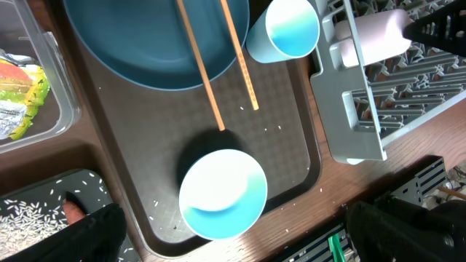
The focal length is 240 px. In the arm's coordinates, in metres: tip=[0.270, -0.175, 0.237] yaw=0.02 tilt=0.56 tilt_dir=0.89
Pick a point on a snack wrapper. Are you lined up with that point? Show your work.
Snack wrapper: at (20, 92)
Spot straight below the gripper: (167, 148)
Gap right in the image: about -0.143 m
Gap up in the image: about 0.064 m
Image right, in the arm's axes = (cos(yaw), sin(yaw)) = (cos(0.02), sin(0.02)) = (1.000, 0.020)
Image up, in the arm's axes = (-sin(yaw), cos(yaw)) = (-0.020, 1.000)
Move = gap right * image right + gap up * image up = -0.143 * (1.000, 0.020) + 0.064 * (-0.020, 1.000) = (-0.144, 0.061) m
Goal = tip + move = (0.270, -0.175) + (-0.144, 0.061) = (0.126, -0.114) m
Distance to move = sqrt((-0.144)^2 + 0.061^2) = 0.156 m
Lined up (within 0.02 m)? 0.156 >= 0.02, so no
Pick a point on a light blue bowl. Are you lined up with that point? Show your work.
Light blue bowl: at (221, 193)
Spot straight below the gripper: (167, 148)
Gap right in the image: about 0.078 m
Gap up in the image: about -0.069 m
Image right, in the arm's axes = (cos(yaw), sin(yaw)) = (cos(0.02), sin(0.02)) = (1.000, 0.020)
Image up, in the arm's axes = (-sin(yaw), cos(yaw)) = (-0.020, 1.000)
Move = gap right * image right + gap up * image up = 0.078 * (1.000, 0.020) + (-0.069) * (-0.020, 1.000) = (0.079, -0.067) m
Goal = tip + move = (0.270, -0.175) + (0.079, -0.067) = (0.349, -0.242) m
Distance to move = sqrt(0.079^2 + (-0.067)^2) = 0.104 m
Lined up (within 0.02 m)? 0.104 >= 0.02, so no
